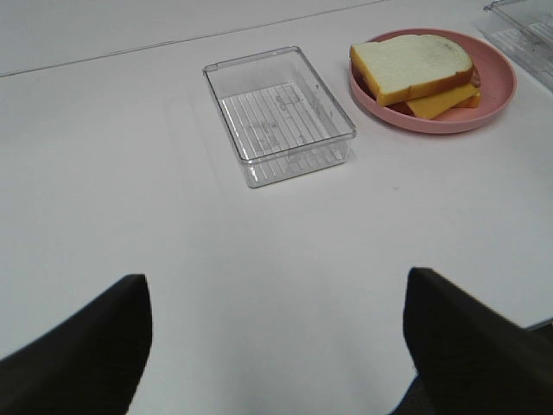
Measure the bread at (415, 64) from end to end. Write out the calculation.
True span ≈ 13.2 cm
Edge pixels: (363, 77), (465, 52)
Apparent span = √((465 - 363)² + (77 - 52)²) = 105 px
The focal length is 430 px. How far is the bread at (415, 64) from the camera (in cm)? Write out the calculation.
Distance = focal length · true span / apparent span = 430 · 13.2 / 105 = 54.1 cm
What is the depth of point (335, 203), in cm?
45.8
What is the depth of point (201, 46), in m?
0.676
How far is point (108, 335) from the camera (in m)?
0.092
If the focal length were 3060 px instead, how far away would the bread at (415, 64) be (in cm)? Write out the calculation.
Distance = focal length · true span / apparent span = 3060 · 13.2 / 105 = 384.7 cm
